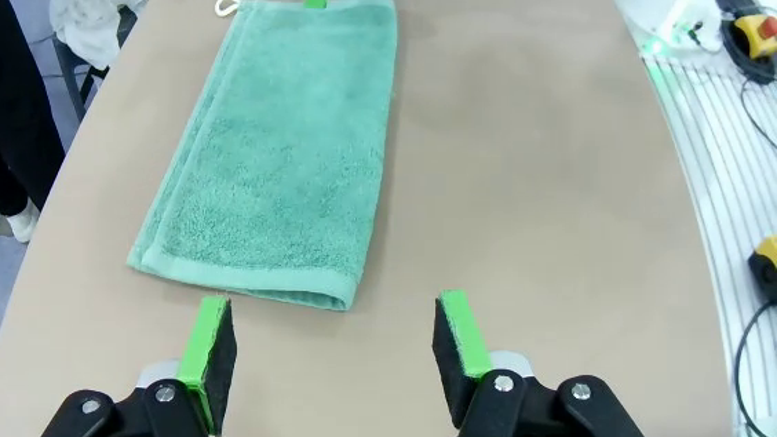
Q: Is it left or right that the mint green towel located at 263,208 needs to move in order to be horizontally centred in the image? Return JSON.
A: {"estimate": "right"}
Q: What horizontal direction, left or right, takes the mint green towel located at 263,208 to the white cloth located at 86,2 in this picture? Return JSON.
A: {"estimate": "left"}
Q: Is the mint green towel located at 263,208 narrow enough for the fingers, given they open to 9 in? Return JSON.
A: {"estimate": true}
